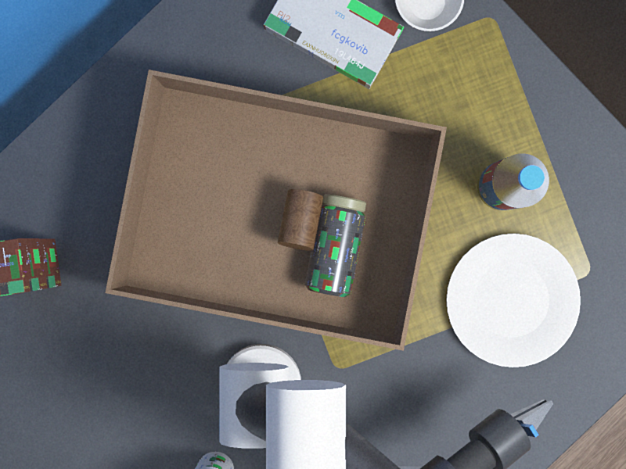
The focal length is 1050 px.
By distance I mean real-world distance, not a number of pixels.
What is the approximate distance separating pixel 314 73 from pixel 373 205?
20.6 cm

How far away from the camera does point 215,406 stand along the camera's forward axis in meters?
1.508

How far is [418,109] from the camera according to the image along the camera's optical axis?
1.509 meters

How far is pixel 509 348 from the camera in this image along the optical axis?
1.497m

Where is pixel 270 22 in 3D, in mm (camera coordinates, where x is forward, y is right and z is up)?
(1472, -60, 297)

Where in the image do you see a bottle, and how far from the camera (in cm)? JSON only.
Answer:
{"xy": [513, 182], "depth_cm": 132.8}

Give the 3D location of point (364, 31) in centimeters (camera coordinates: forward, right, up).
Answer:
(147.2, 7.2, 28.3)

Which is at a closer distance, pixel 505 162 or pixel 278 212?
pixel 505 162

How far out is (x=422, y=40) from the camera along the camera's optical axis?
151.1 centimetres

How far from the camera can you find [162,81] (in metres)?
1.441

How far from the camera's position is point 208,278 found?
1505mm

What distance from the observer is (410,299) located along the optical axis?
4.553 feet

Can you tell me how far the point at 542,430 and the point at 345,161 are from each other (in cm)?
47.7

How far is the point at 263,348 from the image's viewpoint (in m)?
1.475

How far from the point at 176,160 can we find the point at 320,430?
0.543 m

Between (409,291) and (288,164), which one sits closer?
(409,291)

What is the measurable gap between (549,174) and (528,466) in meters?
0.419

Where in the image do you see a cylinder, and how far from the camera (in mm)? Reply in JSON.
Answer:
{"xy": [300, 220], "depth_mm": 1427}
